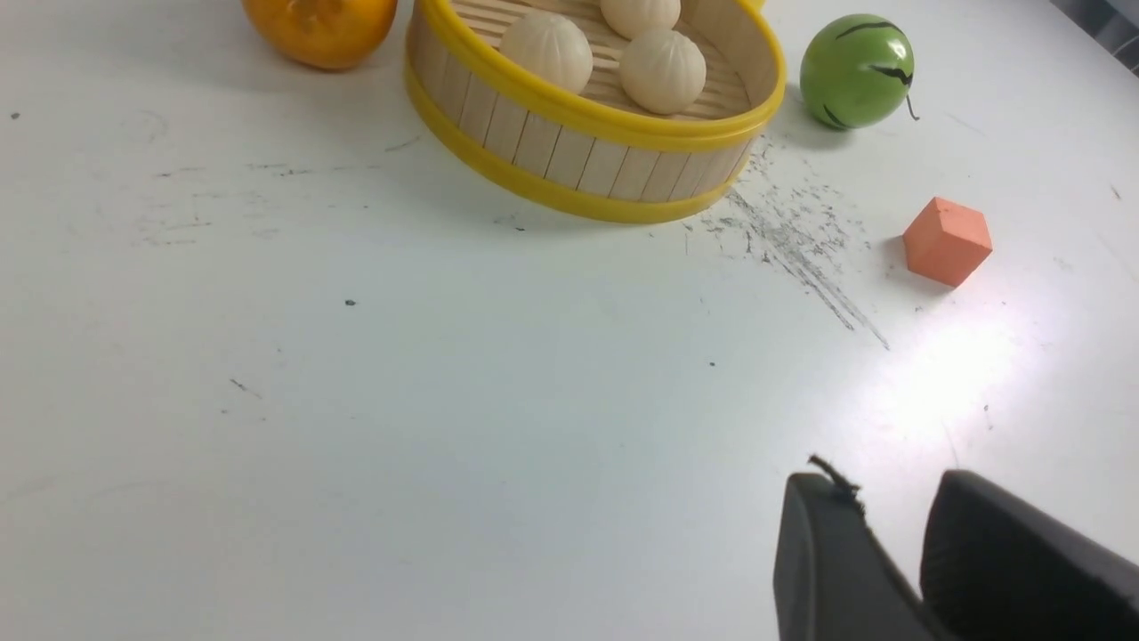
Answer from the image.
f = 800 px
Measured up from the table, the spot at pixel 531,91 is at 2.5 inches.
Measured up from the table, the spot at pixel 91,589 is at 0.0 inches.
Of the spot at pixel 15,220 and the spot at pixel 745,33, the spot at pixel 15,220 is lower.
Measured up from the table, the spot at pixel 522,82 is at 2.6 inches.
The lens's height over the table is 11.4 inches.
